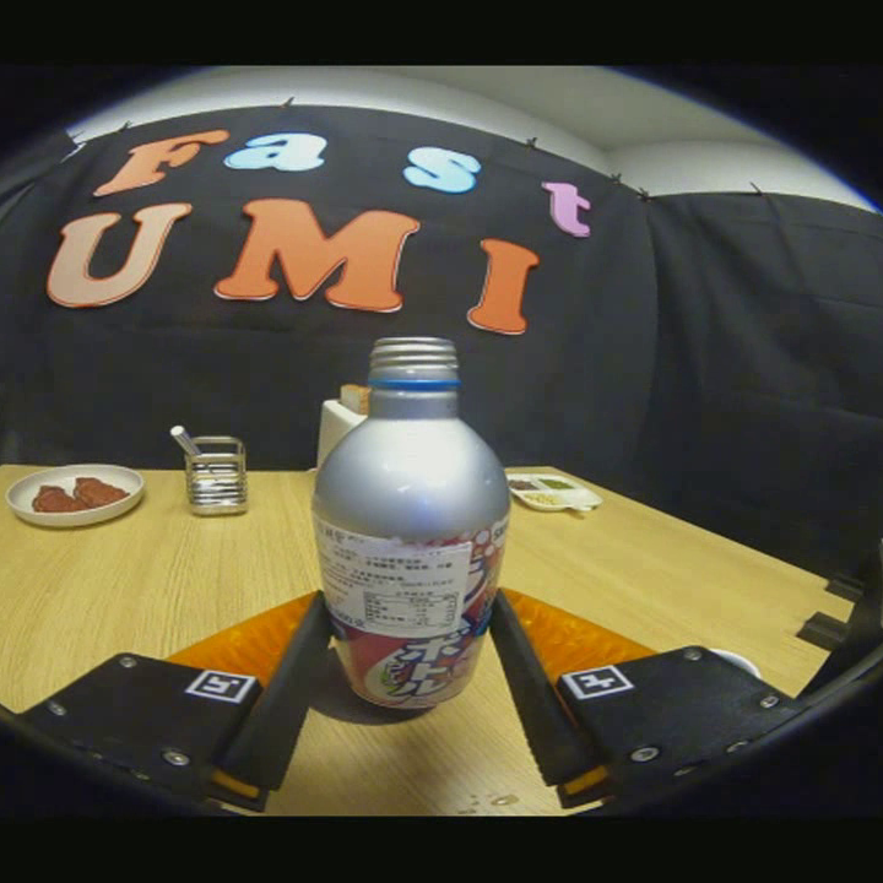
From the image, the width of the bottle at (412, 500) is estimated at 5.7 cm.
